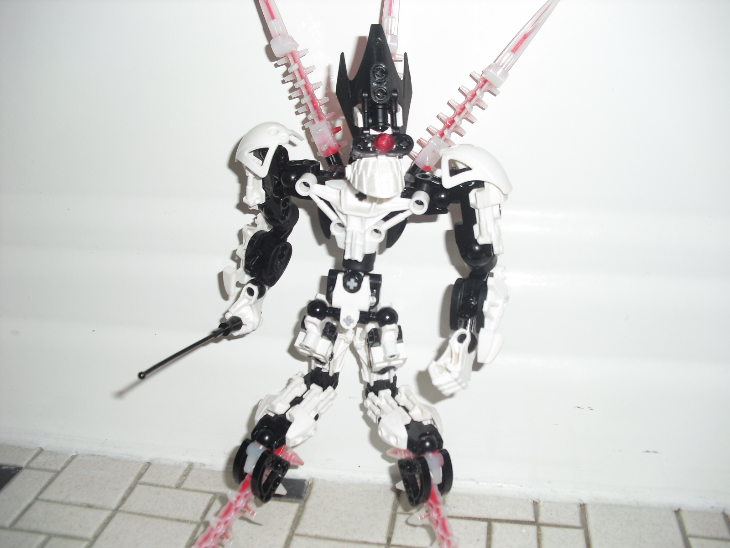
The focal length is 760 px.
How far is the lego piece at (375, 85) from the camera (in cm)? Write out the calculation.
Endpoints: (374, 24), (374, 129)
Actual size ~ 4.2 cm
Apparent size = 129 - 24 = 105 px
Depth = focal length * actual size / apparent size = 760 * 4.2 / 105 = 30.4 cm
